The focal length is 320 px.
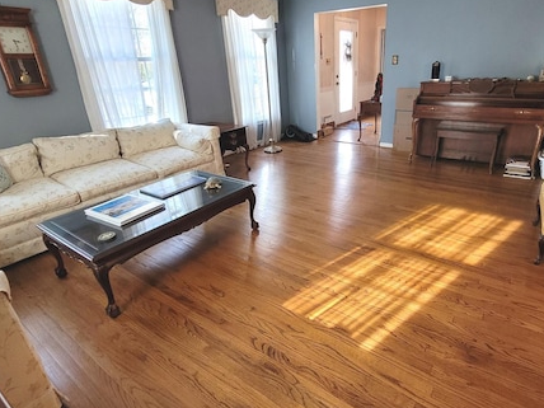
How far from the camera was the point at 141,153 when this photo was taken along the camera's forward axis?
373cm

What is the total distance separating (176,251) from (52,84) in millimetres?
2139

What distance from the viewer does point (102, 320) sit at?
6.67 ft

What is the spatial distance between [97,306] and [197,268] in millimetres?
611

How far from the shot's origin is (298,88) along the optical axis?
5.81 metres

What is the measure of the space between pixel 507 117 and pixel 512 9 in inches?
52.3

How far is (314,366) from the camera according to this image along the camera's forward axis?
5.15 ft

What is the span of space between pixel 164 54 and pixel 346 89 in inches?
159

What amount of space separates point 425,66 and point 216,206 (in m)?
3.69

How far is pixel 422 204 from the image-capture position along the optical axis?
300cm

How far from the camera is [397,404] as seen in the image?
4.43ft

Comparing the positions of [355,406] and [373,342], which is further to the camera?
[373,342]

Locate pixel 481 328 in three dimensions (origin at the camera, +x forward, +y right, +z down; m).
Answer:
(1.62, 1.13, 0.67)

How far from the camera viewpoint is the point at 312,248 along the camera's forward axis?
8.19 feet

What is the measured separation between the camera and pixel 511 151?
12.0 ft

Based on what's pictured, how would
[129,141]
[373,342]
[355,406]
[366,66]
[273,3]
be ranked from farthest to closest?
[366,66] > [273,3] > [129,141] > [373,342] > [355,406]

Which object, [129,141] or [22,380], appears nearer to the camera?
[22,380]

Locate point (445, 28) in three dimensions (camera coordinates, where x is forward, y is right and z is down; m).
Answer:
(3.85, 2.33, -2.35)

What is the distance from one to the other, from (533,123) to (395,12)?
7.82 feet

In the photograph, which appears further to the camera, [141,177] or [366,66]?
[366,66]

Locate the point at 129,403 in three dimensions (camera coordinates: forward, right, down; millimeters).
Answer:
(1543, -596, 855)

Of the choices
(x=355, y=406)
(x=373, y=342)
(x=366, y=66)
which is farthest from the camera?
(x=366, y=66)

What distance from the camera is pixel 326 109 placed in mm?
6022
